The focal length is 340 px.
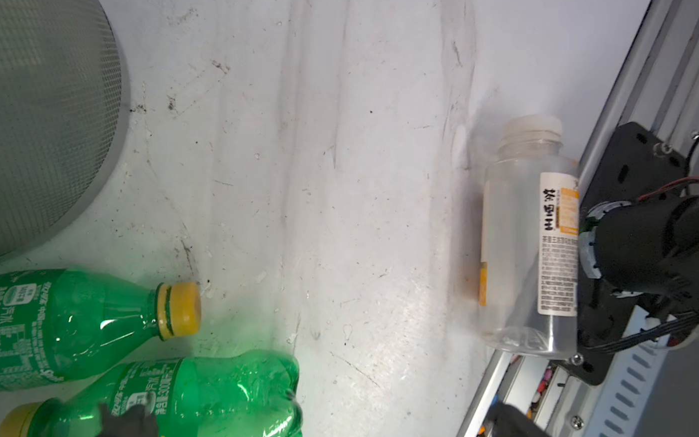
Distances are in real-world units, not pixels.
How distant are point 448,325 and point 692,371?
0.222 meters

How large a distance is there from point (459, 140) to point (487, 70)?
0.062m

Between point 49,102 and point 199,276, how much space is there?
4.84 inches

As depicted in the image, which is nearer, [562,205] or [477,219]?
[562,205]

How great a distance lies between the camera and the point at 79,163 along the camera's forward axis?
0.189 meters

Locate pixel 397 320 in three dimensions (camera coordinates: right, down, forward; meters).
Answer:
(0.035, 0.072, 0.254)

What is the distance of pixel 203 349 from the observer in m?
0.224

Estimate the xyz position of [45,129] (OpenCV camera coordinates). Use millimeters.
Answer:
(-146, -40, 154)

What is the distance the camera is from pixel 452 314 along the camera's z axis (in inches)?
10.37

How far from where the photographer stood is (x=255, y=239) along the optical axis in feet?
0.784

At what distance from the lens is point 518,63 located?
11.75 inches

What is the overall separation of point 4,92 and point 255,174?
13.7 cm

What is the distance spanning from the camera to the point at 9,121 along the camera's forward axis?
0.439ft

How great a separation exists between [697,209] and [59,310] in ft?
1.114

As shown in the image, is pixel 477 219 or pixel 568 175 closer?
pixel 568 175

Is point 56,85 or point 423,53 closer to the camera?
point 56,85

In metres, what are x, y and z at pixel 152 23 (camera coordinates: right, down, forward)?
(-0.143, -0.132, 0.241)

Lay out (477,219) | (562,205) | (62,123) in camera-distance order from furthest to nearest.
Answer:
(477,219), (562,205), (62,123)

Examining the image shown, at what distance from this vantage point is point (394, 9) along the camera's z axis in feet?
0.920

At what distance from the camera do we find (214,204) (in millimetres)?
236

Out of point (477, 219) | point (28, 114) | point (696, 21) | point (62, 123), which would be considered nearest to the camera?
point (28, 114)

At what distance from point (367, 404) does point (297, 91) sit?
22.3 centimetres

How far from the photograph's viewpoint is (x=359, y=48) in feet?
0.889
